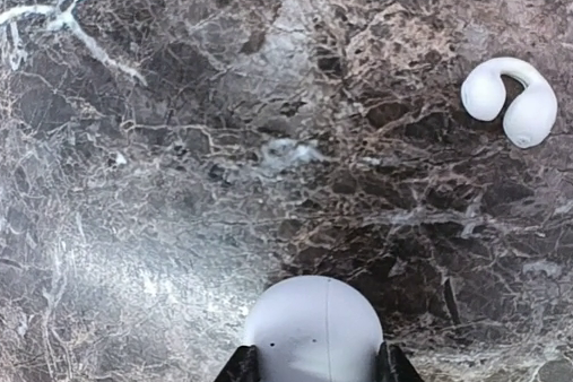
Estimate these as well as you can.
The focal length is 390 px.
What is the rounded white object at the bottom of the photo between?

It is between the two black gripper fingers.

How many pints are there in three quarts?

There are six pints in three quarts.

In the approach direction, what's the distance between the fingertips and the curved white earbud at column 510, row 101, in centimeters?

3.5 cm

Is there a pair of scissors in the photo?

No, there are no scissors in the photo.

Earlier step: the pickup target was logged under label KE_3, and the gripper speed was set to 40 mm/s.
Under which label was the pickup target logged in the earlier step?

The pickup target was logged under label KE_3.

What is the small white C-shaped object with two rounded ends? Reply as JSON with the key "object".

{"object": "earbud"}

I need to center on the curved white earbud at column 510, row 101. Shift left or right?

right

